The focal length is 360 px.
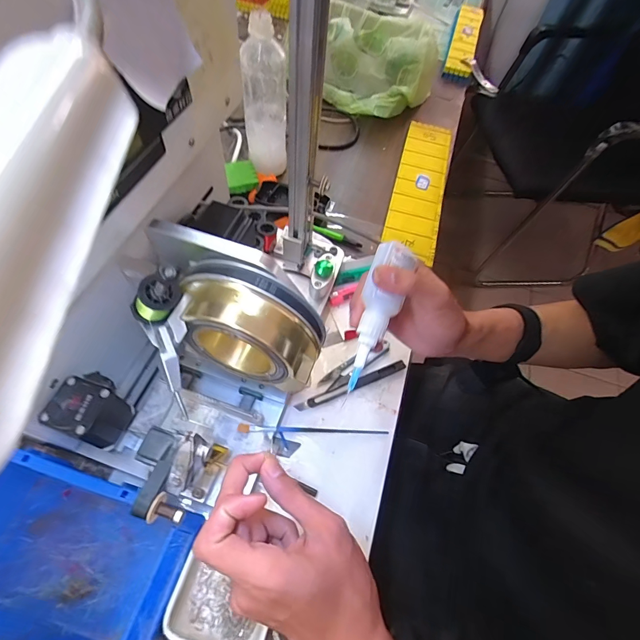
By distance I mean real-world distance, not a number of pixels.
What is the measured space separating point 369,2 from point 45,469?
110.5 centimetres

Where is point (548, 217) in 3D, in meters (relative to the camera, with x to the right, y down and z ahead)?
(0.797, -0.359, 1.260)

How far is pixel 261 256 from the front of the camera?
0.25 meters

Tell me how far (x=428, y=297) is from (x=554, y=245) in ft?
4.61

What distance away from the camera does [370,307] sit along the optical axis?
271 millimetres

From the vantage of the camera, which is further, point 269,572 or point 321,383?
point 321,383

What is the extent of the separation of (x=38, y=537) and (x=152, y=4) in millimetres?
423

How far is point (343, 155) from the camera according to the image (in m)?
0.64

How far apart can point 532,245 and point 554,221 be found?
0.413 feet

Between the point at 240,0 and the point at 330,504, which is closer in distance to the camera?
the point at 330,504

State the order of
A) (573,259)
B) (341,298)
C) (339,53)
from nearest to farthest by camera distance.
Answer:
(341,298) → (339,53) → (573,259)

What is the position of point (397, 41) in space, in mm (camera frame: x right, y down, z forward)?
(129, -464, 602)

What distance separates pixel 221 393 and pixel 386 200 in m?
0.41

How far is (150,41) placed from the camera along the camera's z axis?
22.0 cm

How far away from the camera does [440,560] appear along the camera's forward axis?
1.342ft

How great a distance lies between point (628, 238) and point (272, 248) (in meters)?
1.15

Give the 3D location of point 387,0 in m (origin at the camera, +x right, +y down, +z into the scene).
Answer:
(0.160, -0.757, 0.856)

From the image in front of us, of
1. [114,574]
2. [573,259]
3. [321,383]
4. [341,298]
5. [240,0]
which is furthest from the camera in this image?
[573,259]

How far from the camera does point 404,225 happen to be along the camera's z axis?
54.4 cm

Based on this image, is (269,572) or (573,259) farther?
(573,259)

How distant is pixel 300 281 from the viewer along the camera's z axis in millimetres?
471

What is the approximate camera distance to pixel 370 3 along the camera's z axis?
86.6 centimetres

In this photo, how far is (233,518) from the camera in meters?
0.20
